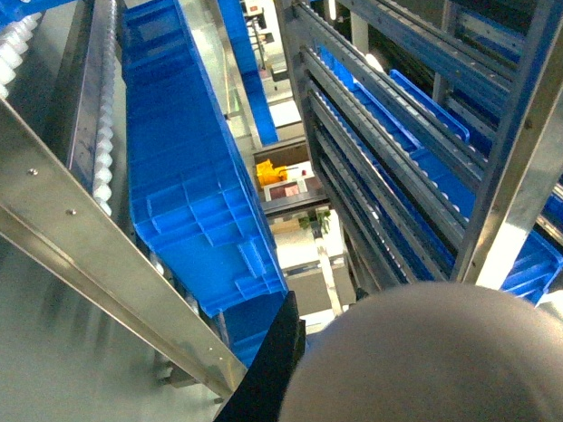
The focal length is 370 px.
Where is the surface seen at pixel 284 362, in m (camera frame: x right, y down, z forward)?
(0.001, 0.038, 0.089)

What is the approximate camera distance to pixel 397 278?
41.79 inches

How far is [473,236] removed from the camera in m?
0.544

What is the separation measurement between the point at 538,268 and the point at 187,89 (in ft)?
2.612

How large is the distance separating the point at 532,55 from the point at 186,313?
54.5 cm

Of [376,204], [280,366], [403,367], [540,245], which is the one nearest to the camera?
[403,367]

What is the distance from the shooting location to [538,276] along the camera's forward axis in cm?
74.9

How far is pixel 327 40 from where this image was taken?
908 millimetres

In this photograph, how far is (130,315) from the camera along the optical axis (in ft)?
1.741

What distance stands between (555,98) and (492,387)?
404 millimetres

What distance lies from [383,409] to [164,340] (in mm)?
613

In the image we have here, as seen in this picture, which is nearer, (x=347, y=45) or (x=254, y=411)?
(x=254, y=411)

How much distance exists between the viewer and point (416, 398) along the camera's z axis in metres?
0.062

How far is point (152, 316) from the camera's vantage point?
554 millimetres

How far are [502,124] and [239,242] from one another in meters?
0.379

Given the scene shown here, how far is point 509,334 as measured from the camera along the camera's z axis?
6.7cm

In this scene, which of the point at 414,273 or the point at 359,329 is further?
the point at 414,273

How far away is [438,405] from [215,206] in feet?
1.531

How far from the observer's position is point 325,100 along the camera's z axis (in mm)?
1222

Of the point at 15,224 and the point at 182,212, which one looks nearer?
the point at 15,224

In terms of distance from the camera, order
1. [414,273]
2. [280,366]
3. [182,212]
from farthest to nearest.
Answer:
[414,273] > [182,212] > [280,366]

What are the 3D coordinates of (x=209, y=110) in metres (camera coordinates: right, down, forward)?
(-0.123, -0.175, 0.636)

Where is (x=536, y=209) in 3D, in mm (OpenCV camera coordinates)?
(356, -2, 498)
